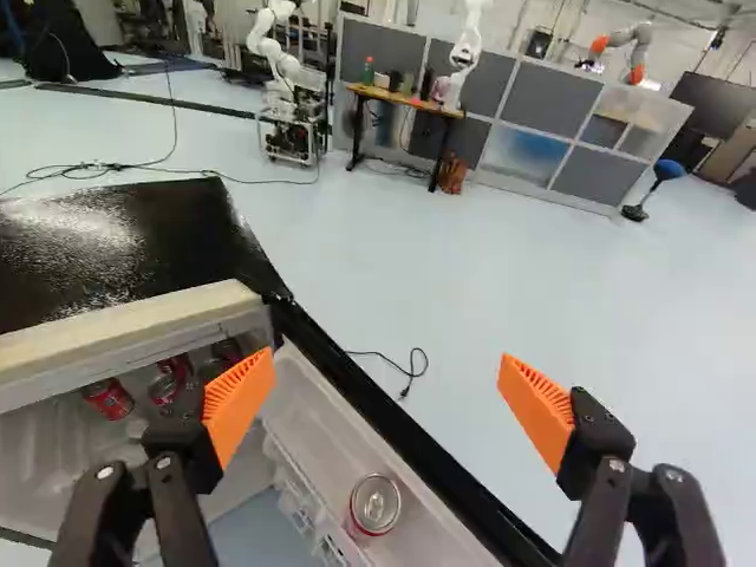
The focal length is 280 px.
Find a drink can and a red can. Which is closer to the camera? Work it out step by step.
Drink can: pixel (373, 510), depth ≈ 29.4 cm
Red can: pixel (106, 396), depth ≈ 53.3 cm
Depths: 29.4 < 53.3
Answer: drink can
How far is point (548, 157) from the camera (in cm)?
304.5
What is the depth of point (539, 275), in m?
2.055
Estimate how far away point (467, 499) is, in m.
0.254
